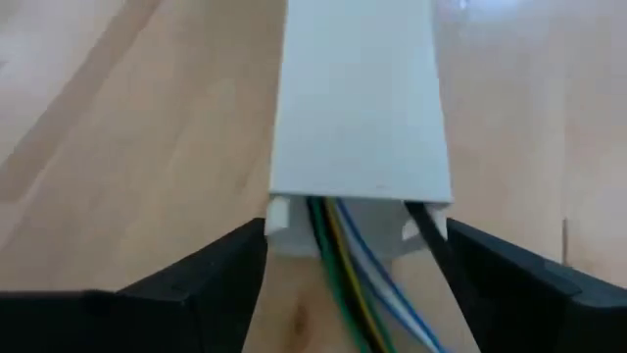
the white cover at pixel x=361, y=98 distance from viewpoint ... 3.7 in
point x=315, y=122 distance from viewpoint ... 3.5 in
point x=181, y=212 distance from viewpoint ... 4.9 in
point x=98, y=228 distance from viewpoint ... 4.7 in
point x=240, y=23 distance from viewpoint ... 6.4 in
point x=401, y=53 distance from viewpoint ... 4.0 in
